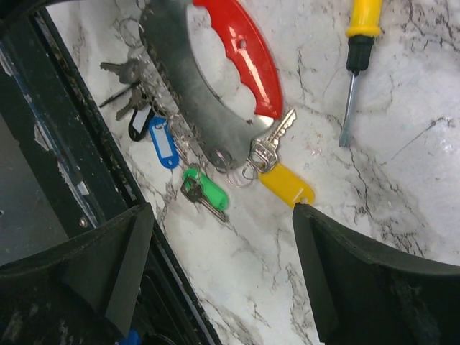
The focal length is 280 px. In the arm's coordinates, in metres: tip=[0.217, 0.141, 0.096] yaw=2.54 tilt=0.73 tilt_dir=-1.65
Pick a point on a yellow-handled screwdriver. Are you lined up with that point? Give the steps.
Yellow-handled screwdriver: pixel (363, 30)
Spot straight below the gripper: (268, 174)
Gap right in the image ≈ 0.061 m
Gap up in the image ≈ 0.094 m
Image right, in the arm's axes = (cos(yaw), sin(yaw)) = (cos(2.54), sin(2.54)) = (-0.824, 0.566)
Image up, in the arm's axes = (-sin(yaw), cos(yaw)) = (-0.566, -0.824)
Move = gap right × image right + gap up × image up = 0.061 × (-0.824, 0.566) + 0.094 × (-0.566, -0.824) = (-0.103, -0.043) m
Target = tip + move = (0.217, 0.141) + (-0.103, -0.043) = (0.114, 0.098) m
Length of the move = √((-0.103)² + (-0.043)²) = 0.112 m
Lined up (within 0.02 m)? 0.112 ≥ 0.02, so no
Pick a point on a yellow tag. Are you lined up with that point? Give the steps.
Yellow tag: pixel (280, 180)
Spot straight below the gripper: (268, 174)
Gap right in the image ≈ 0.010 m
Gap up in the image ≈ -0.004 m
Image right, in the arm's axes = (cos(yaw), sin(yaw)) = (cos(2.54), sin(2.54)) = (-0.824, 0.566)
Image up, in the arm's axes = (-sin(yaw), cos(yaw)) = (-0.566, -0.824)
Move = gap right × image right + gap up × image up = 0.010 × (-0.824, 0.566) + (-0.004) × (-0.566, -0.824) = (-0.006, 0.009) m
Target = tip + move = (0.217, 0.141) + (-0.006, 0.009) = (0.211, 0.150) m
Length of the move = √((-0.006)² + 0.009²) = 0.011 m
Lined up (within 0.02 m)? 0.011 < 0.02, so yes
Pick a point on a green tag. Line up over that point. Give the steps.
Green tag: pixel (218, 198)
Spot straight below the gripper: (268, 174)
Gap right in the image ≈ -0.046 m
Gap up in the image ≈ -0.025 m
Image right, in the arm's axes = (cos(yaw), sin(yaw)) = (cos(2.54), sin(2.54)) = (-0.824, 0.566)
Image up, in the arm's axes = (-sin(yaw), cos(yaw)) = (-0.566, -0.824)
Move = gap right × image right + gap up × image up = -0.046 × (-0.824, 0.566) + (-0.025) × (-0.566, -0.824) = (0.052, -0.005) m
Target = tip + move = (0.217, 0.141) + (0.052, -0.005) = (0.269, 0.136) m
Length of the move = √(0.052² + (-0.005)²) = 0.052 m
Lined up before moving (within 0.02 m)? 0.052 ≥ 0.02, so no
